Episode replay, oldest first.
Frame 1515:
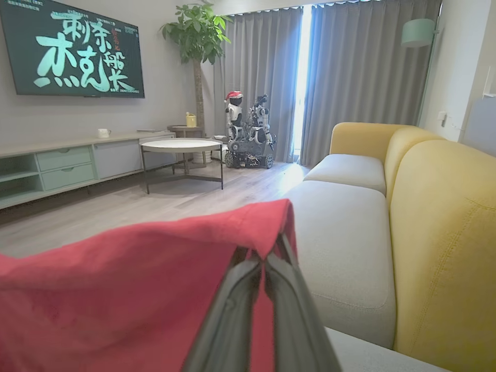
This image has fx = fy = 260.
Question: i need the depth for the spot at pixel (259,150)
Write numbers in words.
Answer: Three hundred sixty-three centimetres.

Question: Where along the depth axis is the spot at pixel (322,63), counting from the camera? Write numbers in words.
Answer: Three hundred forty-six centimetres.

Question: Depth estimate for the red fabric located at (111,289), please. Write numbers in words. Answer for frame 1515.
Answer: Twelve centimetres.

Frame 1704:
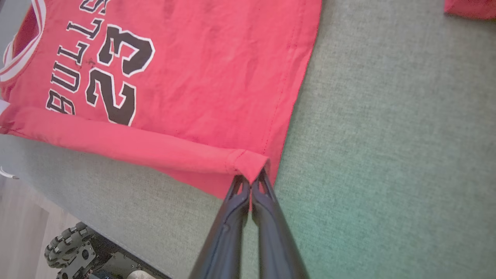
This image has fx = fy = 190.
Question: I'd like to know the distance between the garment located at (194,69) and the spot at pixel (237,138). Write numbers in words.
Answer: Seven centimetres.

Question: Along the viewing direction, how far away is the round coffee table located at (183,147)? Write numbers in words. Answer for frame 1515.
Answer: Two hundred thirty centimetres.

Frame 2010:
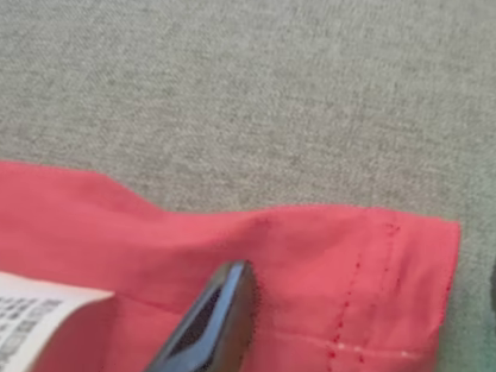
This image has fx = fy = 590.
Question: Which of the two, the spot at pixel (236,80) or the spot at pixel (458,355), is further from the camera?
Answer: The spot at pixel (236,80).

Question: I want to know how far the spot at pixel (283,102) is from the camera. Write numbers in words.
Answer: Fourteen centimetres.

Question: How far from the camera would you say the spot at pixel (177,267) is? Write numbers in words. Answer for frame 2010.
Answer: Eleven centimetres.

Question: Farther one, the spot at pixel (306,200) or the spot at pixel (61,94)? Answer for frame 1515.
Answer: The spot at pixel (61,94).

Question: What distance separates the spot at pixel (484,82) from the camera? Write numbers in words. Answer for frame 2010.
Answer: Fourteen centimetres.

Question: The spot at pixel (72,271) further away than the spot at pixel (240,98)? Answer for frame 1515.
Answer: No.

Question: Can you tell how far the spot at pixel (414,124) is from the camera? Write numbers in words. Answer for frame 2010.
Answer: Thirteen centimetres.

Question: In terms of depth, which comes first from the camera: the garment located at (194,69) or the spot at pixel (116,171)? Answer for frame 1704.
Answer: The garment located at (194,69).

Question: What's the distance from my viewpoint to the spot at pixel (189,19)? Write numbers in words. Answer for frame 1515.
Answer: Three hundred twenty-five centimetres.

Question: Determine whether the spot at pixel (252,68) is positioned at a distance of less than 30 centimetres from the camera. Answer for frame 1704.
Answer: Yes.

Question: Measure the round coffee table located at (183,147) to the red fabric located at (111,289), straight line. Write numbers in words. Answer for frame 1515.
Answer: Two hundred twenty-eight centimetres.

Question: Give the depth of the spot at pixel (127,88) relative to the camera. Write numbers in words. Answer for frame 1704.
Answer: Eighteen centimetres.

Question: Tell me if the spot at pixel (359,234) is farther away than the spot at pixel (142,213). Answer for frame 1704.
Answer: No.

